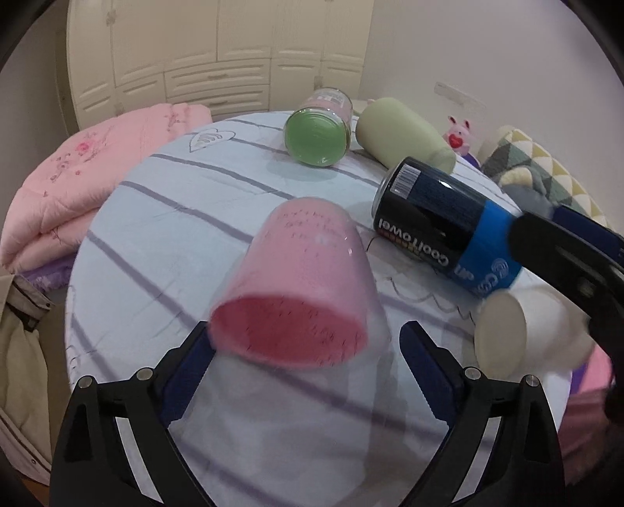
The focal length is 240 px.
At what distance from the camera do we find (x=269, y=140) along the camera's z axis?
10.51 inches

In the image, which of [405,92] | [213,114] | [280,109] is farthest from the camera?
[280,109]

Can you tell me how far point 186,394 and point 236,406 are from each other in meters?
0.031

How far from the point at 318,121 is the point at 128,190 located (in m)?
0.202

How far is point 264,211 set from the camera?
182 millimetres

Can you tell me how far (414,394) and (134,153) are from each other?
887 mm

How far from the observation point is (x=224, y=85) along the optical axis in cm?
135.4

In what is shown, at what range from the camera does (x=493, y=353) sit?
100 millimetres

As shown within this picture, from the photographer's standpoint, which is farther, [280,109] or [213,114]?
[280,109]

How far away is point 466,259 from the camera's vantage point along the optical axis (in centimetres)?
12.6

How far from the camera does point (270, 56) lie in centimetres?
129.0

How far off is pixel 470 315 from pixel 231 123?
0.366 meters

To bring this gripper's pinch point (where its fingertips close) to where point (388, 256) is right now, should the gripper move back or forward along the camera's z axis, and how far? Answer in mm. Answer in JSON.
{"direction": "forward", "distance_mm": 33}

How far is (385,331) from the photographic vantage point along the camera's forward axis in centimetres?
12.6

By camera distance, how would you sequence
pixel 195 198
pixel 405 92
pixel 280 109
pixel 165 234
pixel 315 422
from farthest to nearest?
pixel 280 109 → pixel 405 92 → pixel 195 198 → pixel 165 234 → pixel 315 422

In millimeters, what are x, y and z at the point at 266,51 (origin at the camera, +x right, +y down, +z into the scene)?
(-294, -1481, 1249)

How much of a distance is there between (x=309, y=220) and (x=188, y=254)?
9.6cm

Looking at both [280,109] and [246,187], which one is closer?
[246,187]

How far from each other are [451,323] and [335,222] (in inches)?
4.07

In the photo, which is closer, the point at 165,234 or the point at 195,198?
the point at 165,234

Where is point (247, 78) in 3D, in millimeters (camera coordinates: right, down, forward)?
(-440, -1312, 1373)

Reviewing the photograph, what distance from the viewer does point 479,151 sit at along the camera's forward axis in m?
0.750

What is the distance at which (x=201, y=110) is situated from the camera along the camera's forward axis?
3.443 ft

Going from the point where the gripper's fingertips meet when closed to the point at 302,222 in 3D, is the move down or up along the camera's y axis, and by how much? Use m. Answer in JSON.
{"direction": "up", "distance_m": 0.048}

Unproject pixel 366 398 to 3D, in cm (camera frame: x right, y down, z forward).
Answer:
(2.9, 7.0, 10.1)

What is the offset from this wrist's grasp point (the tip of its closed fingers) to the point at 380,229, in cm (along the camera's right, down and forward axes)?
(5.2, -5.4, 3.3)

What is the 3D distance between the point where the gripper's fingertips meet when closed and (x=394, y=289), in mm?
60
